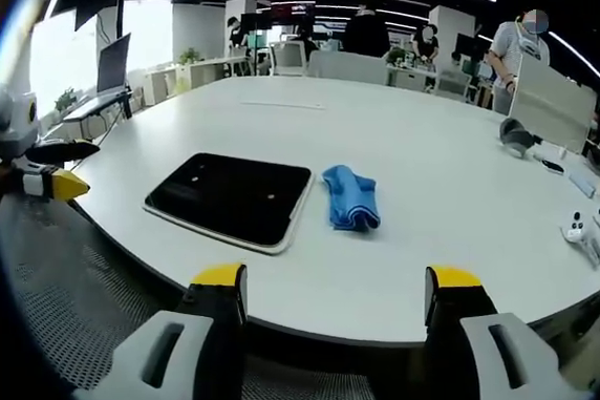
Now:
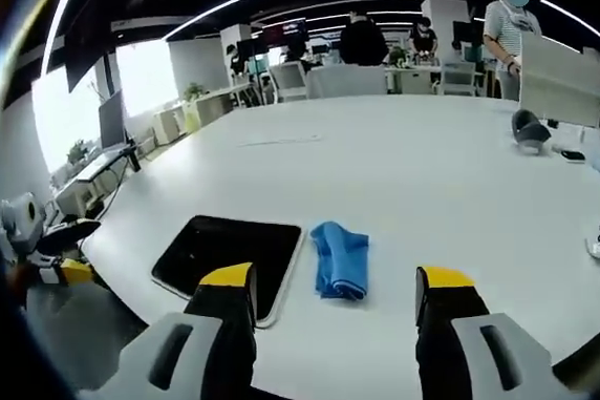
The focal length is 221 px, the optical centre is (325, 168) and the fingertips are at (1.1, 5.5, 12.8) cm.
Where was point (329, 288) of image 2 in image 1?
[343, 219]
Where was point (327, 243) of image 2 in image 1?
[340, 181]
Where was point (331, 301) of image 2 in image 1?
[343, 233]
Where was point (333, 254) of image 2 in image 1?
[346, 190]
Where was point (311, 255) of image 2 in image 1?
[321, 194]
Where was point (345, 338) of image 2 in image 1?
[359, 269]
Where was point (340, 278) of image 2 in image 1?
[358, 205]
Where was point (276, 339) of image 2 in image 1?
[287, 266]
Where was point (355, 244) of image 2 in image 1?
[364, 187]
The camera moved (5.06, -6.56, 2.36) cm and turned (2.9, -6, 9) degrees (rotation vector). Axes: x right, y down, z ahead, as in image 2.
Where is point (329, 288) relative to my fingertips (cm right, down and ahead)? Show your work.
Same point in image 1: (343, 219)
Lens distortion: too large to triangulate
Depth ≈ 21.9 cm
Right of the camera ≈ 0.5 cm
Down from the camera ≈ 13.2 cm
Offset = (right, down, depth) - fingertips = (0.5, 13.2, 21.9) - (1.1, 5.5, 12.8) = (-0.6, 7.7, 9.1) cm
Between the fingers? no
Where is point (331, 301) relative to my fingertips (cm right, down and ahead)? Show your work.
Same point in image 1: (343, 233)
Lens distortion: too large to triangulate
Depth ≈ 21.0 cm
Right of the camera ≈ 0.7 cm
Down from the camera ≈ 14.5 cm
Offset = (right, down, depth) - fingertips = (0.7, 14.5, 21.0) - (1.1, 5.5, 12.8) = (-0.4, 9.0, 8.2) cm
Between the fingers? no
